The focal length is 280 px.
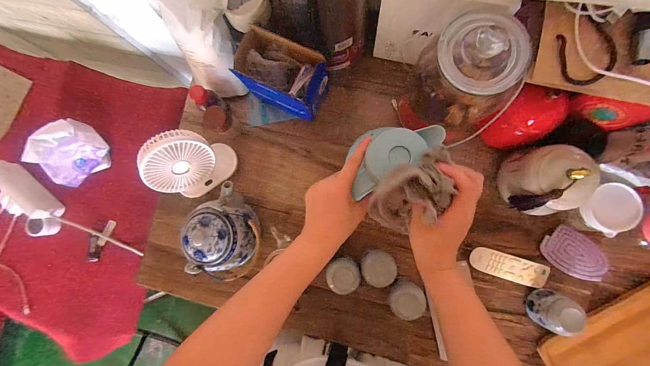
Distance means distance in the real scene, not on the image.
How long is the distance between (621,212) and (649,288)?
6.91 inches

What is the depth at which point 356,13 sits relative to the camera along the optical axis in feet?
1.547

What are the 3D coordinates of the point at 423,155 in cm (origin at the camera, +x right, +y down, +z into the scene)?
(11.8, -3.2, 33.4)

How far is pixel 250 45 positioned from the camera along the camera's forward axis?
0.485m

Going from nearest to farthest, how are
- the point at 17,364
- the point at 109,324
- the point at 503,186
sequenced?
the point at 503,186 < the point at 109,324 < the point at 17,364

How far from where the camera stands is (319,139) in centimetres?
61.1

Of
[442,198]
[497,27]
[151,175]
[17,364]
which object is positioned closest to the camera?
[442,198]

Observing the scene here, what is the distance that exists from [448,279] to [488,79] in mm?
267

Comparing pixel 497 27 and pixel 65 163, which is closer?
pixel 497 27

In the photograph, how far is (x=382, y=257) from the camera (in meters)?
0.512

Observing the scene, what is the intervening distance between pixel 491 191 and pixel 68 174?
3.262 feet

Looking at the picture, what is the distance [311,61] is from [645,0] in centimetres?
44.1

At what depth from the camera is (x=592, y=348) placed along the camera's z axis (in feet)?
1.684

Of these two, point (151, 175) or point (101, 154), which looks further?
point (101, 154)

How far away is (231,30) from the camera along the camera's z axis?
52.9cm

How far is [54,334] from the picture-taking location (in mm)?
761

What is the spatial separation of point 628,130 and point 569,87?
0.176m

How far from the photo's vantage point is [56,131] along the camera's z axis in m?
0.664

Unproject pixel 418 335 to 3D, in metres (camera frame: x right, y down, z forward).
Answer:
(0.187, 0.304, 0.560)

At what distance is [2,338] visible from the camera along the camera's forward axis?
128.7 centimetres

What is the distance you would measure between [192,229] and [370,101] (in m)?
0.443

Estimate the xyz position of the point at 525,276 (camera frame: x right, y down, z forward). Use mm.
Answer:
(379, 176, 528)

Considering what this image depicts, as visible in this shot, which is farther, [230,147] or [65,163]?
[65,163]
